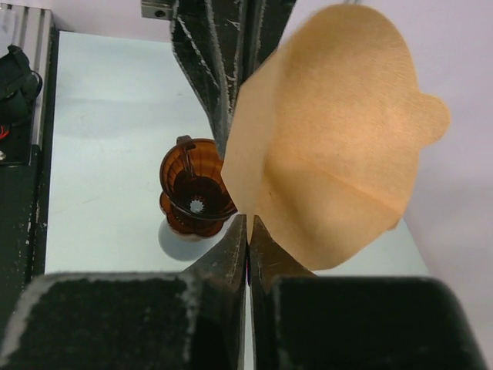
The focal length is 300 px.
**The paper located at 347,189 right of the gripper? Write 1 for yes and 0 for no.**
1

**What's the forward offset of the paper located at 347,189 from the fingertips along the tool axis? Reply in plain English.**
The forward distance from the fingertips along the gripper's pointing direction to the paper located at 347,189 is 1.7 centimetres.

